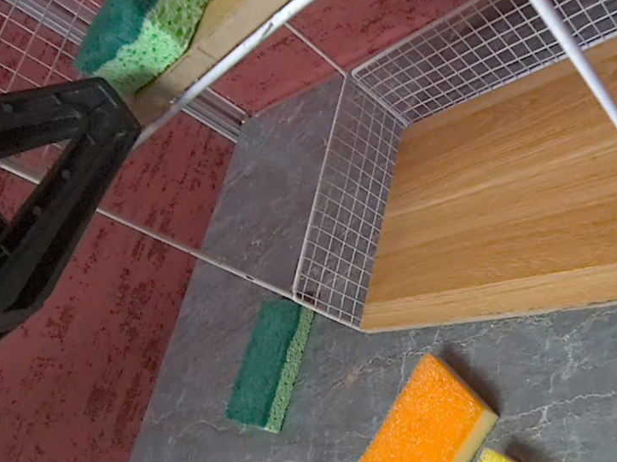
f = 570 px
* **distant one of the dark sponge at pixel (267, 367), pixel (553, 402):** the dark sponge at pixel (267, 367)
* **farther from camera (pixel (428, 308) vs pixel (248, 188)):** pixel (248, 188)
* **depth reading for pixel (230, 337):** 68.9 cm
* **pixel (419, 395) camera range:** 38.7 cm
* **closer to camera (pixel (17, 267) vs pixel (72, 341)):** pixel (17, 267)
